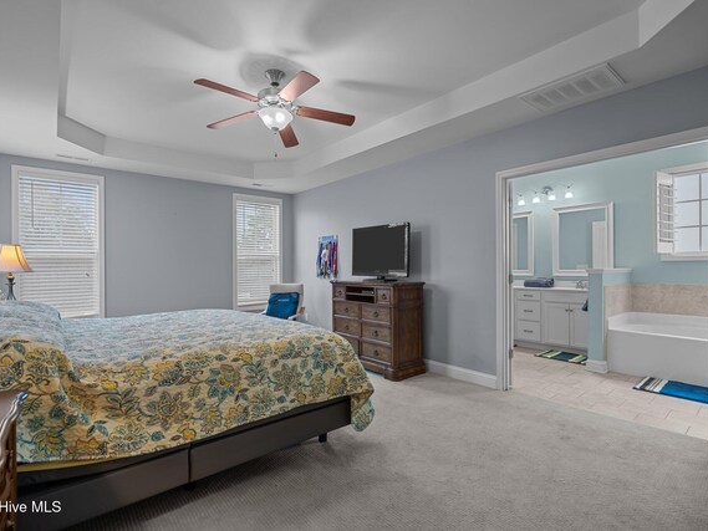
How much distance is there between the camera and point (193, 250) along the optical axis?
5.41 m

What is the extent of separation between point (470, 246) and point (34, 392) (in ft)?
11.8

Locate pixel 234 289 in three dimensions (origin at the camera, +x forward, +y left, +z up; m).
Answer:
(5.83, 1.82, -0.36)

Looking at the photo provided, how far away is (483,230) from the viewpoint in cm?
388

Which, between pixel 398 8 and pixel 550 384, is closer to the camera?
pixel 398 8

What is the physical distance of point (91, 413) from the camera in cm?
167

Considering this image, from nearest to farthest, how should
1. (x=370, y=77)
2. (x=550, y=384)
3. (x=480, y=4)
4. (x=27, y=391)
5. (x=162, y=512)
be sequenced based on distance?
(x=27, y=391)
(x=162, y=512)
(x=480, y=4)
(x=370, y=77)
(x=550, y=384)

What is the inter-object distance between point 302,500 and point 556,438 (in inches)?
72.2

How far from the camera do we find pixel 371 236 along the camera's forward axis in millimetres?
4806

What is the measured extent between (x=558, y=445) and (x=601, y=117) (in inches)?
97.6

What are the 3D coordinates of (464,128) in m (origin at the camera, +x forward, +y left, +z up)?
(3.68, -1.05, 1.30)

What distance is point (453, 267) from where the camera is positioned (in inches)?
164

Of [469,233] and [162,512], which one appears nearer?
[162,512]

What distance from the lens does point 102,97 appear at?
3.32 m

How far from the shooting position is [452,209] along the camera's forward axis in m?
4.17

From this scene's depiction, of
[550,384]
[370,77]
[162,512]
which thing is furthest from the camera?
[550,384]

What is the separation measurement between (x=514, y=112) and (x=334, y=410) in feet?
9.25

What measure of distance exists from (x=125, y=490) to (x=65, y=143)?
3.59 meters

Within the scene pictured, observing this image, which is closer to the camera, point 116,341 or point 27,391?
point 27,391

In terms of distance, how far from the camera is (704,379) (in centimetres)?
380

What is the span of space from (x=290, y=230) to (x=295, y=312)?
1.91m

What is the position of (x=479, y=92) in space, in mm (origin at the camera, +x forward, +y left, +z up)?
(3204, -1037, 1430)

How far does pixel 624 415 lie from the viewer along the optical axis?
124 inches
